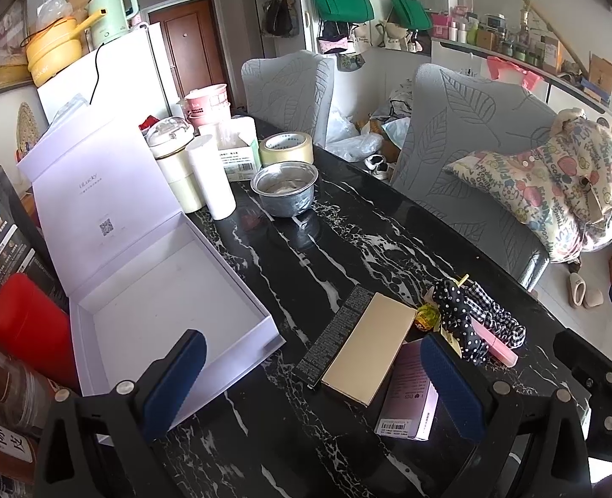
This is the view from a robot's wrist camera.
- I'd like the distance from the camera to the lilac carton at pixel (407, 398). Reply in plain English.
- Approximately 173 mm.
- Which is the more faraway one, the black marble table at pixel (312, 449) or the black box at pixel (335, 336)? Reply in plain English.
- My answer is the black box.
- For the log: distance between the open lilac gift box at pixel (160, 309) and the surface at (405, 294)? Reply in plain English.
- roughly 302 mm
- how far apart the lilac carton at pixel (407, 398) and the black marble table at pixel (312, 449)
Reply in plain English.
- Approximately 94 mm.
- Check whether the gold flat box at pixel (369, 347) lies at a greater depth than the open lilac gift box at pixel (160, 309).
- no
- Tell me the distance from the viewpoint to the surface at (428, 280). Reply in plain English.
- Roughly 285 mm.
